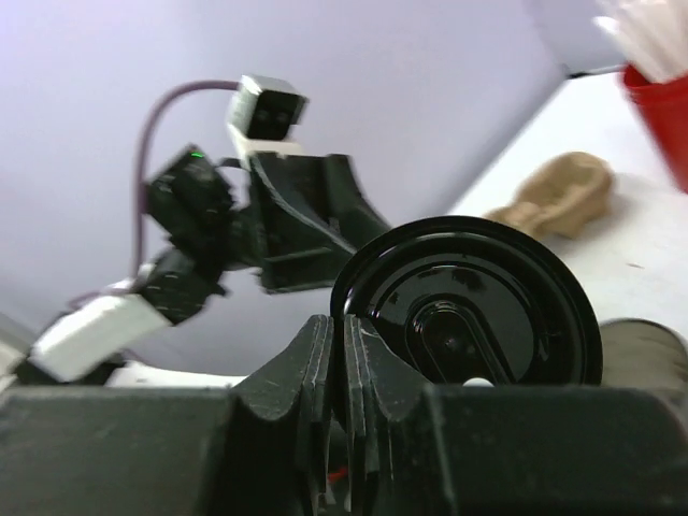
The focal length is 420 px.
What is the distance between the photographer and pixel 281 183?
29.0 cm

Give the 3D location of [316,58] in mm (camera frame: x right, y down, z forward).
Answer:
(-43, -338, 718)

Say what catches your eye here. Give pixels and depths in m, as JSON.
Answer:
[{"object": "table", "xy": [645, 231], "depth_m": 0.476}]

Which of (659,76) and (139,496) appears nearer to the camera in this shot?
(139,496)

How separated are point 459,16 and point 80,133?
67.9 centimetres

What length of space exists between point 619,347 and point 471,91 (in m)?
0.614

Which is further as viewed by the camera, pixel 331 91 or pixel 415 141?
pixel 415 141

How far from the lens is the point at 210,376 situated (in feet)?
1.783

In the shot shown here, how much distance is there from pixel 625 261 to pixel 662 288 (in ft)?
0.187

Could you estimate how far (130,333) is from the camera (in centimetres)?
43.3

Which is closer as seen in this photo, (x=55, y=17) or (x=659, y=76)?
(x=659, y=76)

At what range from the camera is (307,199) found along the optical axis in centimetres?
32.6

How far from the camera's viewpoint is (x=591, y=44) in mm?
757

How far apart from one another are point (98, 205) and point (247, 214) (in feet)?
1.560

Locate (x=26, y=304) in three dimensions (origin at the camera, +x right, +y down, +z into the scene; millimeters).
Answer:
(-520, 79, 689)

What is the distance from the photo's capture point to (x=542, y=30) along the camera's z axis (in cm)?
81.0

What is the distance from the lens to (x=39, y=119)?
62.8cm

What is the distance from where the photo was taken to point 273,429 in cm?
4.5
